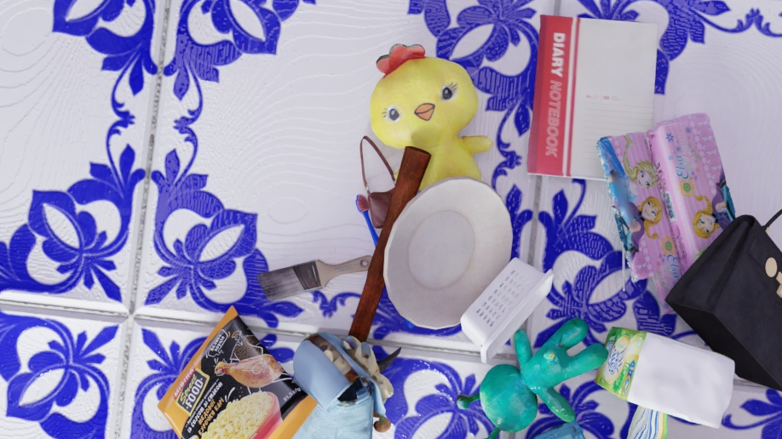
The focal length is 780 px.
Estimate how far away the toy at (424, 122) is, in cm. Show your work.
Edge pixels: (422, 46), (422, 189)
Physical size across the view ≈ 17.5 cm
Size in the image = 189 − 46 = 143 px
Distance from the camera = focal length × physical size ÷ size in the image = 780 × 17.5 ÷ 143 = 95.5 cm
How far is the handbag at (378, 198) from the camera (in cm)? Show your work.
Edge pixels: (376, 144), (375, 230)
Physical size across the view ≈ 10.8 cm
Size in the image = √((376 − 375)² + (230 − 144)²) = 86 px
Distance from the camera = focal length × physical size ÷ size in the image = 780 × 10.8 ÷ 86 = 98.0 cm
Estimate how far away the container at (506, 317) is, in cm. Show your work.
Edge pixels: (552, 271), (480, 356)
Physical size across the view ≈ 13.5 cm
Size in the image = √((552 − 480)² + (356 − 271)²) = 111 px
Distance from the camera = focal length × physical size ÷ size in the image = 780 × 13.5 ÷ 111 = 94.9 cm
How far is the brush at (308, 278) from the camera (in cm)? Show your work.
Edge pixels: (260, 287), (372, 258)
Physical size across the view ≈ 14.6 cm
Size in the image = √((372 − 260)² + (287 − 258)²) = 116 px
Distance from the camera = focal length × physical size ÷ size in the image = 780 × 14.6 ÷ 116 = 98.2 cm
